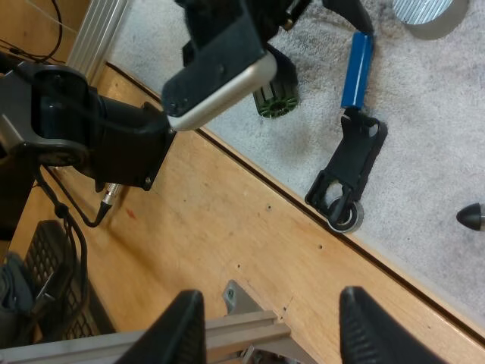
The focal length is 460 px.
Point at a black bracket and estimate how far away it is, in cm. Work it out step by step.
Position in the image: (349, 167)
Opposite edges: (328, 220), (374, 118)
Apparent size = √((374 − 328)² + (220 − 118)²) = 112 px
Physical size ≈ 9.3 cm
Distance = focal length × physical size ÷ apparent size = 460 × 9.3 ÷ 112 = 38.2 cm
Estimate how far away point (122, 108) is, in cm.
52.7
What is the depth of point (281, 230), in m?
0.439
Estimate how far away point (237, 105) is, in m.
0.499
